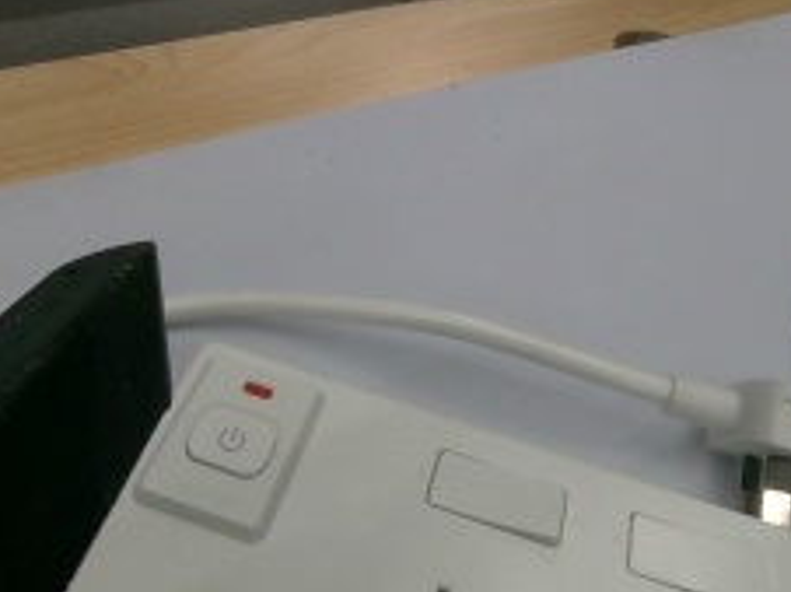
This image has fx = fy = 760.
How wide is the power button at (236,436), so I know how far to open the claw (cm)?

1.7 cm

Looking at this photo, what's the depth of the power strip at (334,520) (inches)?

6.2 in

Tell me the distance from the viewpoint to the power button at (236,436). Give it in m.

0.164 m

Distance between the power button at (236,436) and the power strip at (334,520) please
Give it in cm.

2.8 cm

